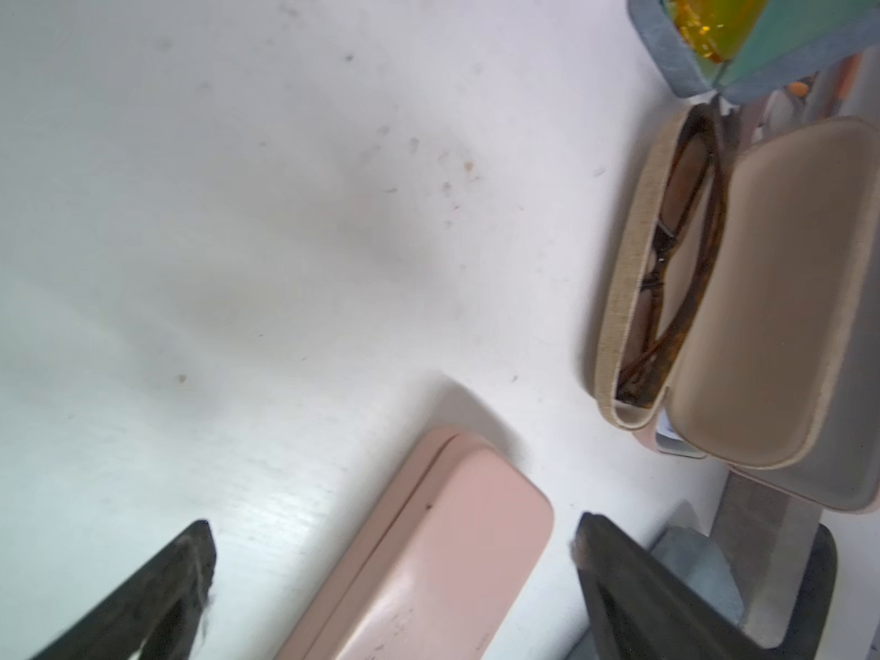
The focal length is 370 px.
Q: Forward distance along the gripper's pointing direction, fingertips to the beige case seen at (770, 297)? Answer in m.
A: 0.101 m
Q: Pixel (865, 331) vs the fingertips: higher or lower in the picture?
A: Higher
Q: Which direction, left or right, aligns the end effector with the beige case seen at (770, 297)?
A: Right
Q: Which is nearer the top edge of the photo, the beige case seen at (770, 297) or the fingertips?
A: The beige case seen at (770, 297)
